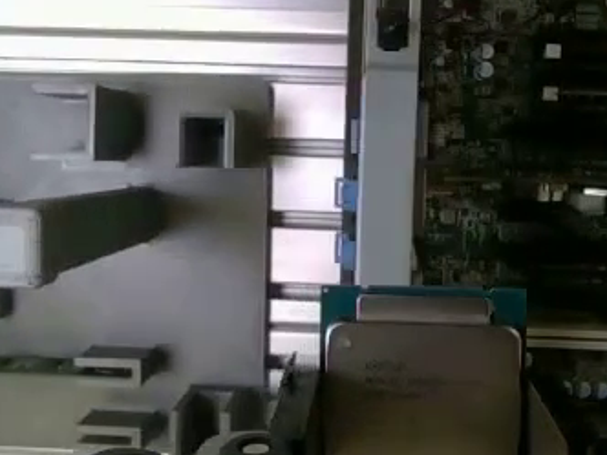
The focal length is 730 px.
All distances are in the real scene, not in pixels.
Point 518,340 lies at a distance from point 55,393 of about 326 millimeters.
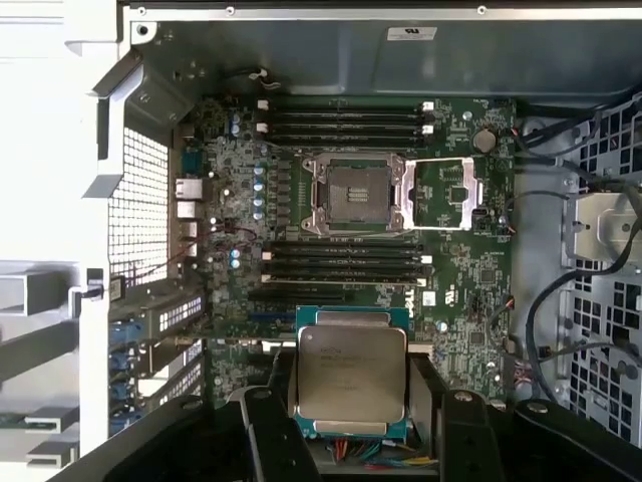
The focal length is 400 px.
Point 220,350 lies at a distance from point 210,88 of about 244 millimeters.
